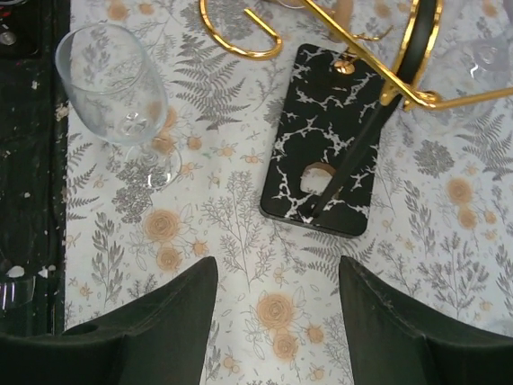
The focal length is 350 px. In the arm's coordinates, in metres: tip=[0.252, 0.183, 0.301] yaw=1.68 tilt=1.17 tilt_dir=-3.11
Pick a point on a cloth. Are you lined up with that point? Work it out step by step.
Cloth: pixel (278, 270)
Spot straight below the gripper: (238, 302)
Gap right in the picture ≈ 0.048 m
Gap up in the picture ≈ 0.040 m
Picture right, in the arm's axes = (cos(yaw), sin(yaw)) = (cos(1.68), sin(1.68)) = (-0.109, 0.994)
Picture up, in the arm's axes = (-sin(yaw), cos(yaw)) = (-0.994, -0.109)
Move = gap right · picture right + gap up · picture up = 0.048 · (-0.109, 0.994) + 0.040 · (-0.994, -0.109) = (-0.045, 0.043) m
New position = tip + move = (0.252, 0.183) + (-0.045, 0.043) = (0.207, 0.226) m
Length of the move = √((-0.045)² + 0.043²) = 0.062 m
Lined up (within 0.02 m)? 0.062 ≥ 0.02, so no
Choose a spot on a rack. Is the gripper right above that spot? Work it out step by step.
Rack: pixel (359, 155)
Spot straight below the gripper: (238, 302)
Gap right in the picture ≈ 0.088 m
Gap up in the picture ≈ 0.112 m
Picture right, in the arm's axes = (cos(yaw), sin(yaw)) = (cos(1.68), sin(1.68)) = (-0.109, 0.994)
Picture up, in the arm's axes = (-sin(yaw), cos(yaw)) = (-0.994, -0.109)
Move = gap right · picture right + gap up · picture up = 0.088 · (-0.109, 0.994) + 0.112 · (-0.994, -0.109) = (-0.121, 0.075) m
New position = tip + move = (0.252, 0.183) + (-0.121, 0.075) = (0.131, 0.258) m
Length of the move = √((-0.121)² + 0.075²) = 0.142 m
Lined up (within 0.02 m)? 0.142 ≥ 0.02, so no
